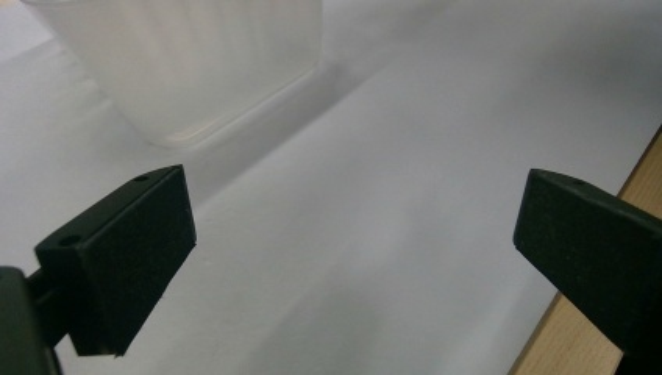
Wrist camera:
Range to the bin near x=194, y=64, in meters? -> around 0.172 m
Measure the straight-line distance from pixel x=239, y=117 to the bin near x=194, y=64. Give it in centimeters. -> around 4.8 cm
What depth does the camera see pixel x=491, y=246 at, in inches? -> around 6.1 in
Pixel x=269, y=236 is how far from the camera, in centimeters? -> around 16.5 cm
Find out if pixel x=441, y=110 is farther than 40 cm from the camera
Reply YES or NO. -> NO
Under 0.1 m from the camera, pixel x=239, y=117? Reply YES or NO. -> NO
